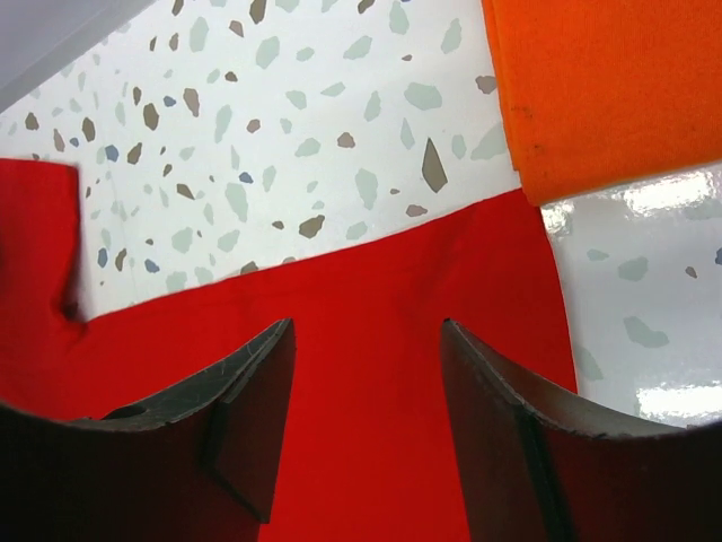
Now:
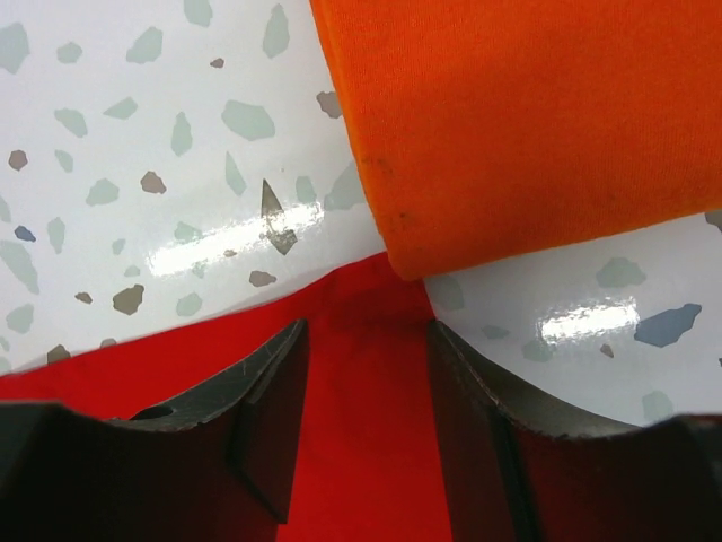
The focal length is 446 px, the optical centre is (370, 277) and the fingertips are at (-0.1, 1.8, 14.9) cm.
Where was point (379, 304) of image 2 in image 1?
[505, 230]
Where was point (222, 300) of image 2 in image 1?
[383, 227]
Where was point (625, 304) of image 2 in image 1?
[709, 227]
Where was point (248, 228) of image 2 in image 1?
[411, 173]
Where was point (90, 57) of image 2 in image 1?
[318, 56]
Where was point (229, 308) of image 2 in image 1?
[387, 233]
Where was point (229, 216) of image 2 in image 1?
[398, 164]
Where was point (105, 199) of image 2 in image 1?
[309, 152]
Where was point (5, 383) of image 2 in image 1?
[206, 290]
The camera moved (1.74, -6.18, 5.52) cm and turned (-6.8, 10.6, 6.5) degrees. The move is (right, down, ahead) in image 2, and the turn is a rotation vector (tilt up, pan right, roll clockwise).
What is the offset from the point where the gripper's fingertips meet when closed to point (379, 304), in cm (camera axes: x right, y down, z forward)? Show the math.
In image 1: (505, 230)
Lens distortion: small
Without the rotation = (505, 230) rotated by (6.8, -10.6, -6.5) degrees = (412, 168)
Shift in y = 168 − 304 = -136 px
Pixels from centre = 168 − 277 = -109 px
Depth = (focal length × move down − pixels from centre × move ahead) ÷ shift = (446 × (-6.18) − (-109) × 5.52) ÷ (-136) = (-2756.28 − (-601.68)) ÷ (-136) = -2154.6 ÷ (-136) = 15.8 cm
Right of the camera = (x − centre x) × depth ÷ focal length = (379 − 370) × 15.8 ÷ 446 = 0.3 cm
Down from the camera = (y − centre y) × depth ÷ focal length = (304 − 277) × 15.8 ÷ 446 = 1.0 cm
From the fingertips = (right, down, depth) − fingertips = (0.3, 1.0, 15.8) − (-0.1, 1.8, 14.9) = (0.4, -0.8, 0.9) cm
Between the fingers? maybe
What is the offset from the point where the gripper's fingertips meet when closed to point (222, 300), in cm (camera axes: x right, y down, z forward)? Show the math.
In image 1: (383, 227)
Lens distortion: small
Without the rotation = (383, 227) rotated by (6.8, -10.6, -6.5) degrees = (290, 175)
Shift in y = 175 − 300 = -125 px
Pixels from centre = 175 − 277 = -102 px
Depth = (focal length × move down − pixels from centre × move ahead) ÷ shift = (446 × (-6.18) − (-102) × 5.52) ÷ (-125) = (-2756.28 − (-563.04)) ÷ (-125) = -2193.24 ÷ (-125) = 17.5 cm
Right of the camera = (x − centre x) × depth ÷ focal length = (222 − 370) × 17.5 ÷ 446 = -5.8 cm
Down from the camera = (y − centre y) × depth ÷ focal length = (300 − 277) × 17.5 ÷ 446 = 0.9 cm
From the fingertips = (right, down, depth) − fingertips = (-5.8, 0.9, 17.5) − (-0.1, 1.8, 14.9) = (-5.7, -0.9, 2.6) cm
Between the fingers? no
